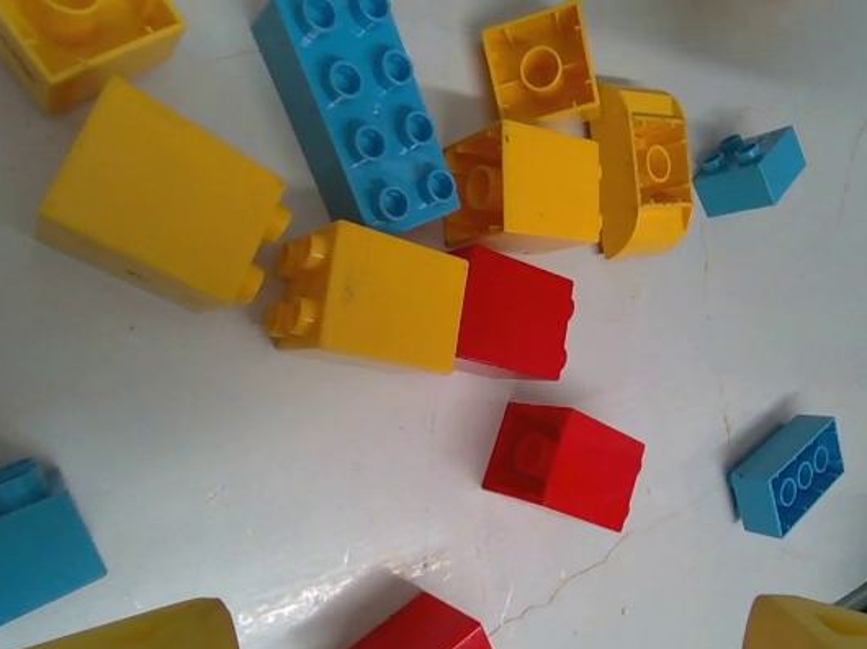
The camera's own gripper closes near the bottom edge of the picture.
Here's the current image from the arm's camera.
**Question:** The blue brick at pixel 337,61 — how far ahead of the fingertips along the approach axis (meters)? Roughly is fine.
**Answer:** 0.11

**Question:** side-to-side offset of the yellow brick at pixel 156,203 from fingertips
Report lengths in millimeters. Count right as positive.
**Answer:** -67

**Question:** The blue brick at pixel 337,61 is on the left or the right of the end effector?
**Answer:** left

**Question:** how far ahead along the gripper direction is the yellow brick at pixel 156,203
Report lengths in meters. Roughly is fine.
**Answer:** 0.06

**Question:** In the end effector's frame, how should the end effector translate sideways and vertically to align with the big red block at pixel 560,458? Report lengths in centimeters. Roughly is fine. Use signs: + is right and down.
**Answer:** +2, +3

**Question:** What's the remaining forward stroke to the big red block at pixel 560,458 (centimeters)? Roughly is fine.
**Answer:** 10

